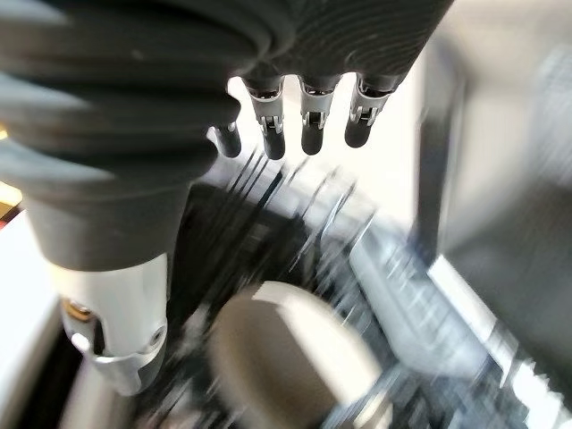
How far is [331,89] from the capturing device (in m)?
0.142

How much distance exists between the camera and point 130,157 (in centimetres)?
6.2

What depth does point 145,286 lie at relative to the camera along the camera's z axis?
0.315 feet

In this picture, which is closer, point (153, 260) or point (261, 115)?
point (153, 260)

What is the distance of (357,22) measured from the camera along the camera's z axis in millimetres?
72

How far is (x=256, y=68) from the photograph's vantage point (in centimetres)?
9.3

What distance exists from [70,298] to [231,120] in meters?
0.078

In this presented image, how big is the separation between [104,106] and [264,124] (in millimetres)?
126

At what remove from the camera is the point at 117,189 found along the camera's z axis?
6.3 cm

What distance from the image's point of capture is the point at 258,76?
3.99 inches

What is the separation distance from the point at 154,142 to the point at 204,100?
15 millimetres

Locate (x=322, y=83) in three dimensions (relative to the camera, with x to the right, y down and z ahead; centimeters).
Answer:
(2.1, -6.0, 11.8)

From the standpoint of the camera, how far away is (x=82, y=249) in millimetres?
76

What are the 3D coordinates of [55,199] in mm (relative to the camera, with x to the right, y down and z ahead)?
(-49, -6, 64)

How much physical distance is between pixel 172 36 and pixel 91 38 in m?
0.013

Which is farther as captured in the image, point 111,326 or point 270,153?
point 270,153
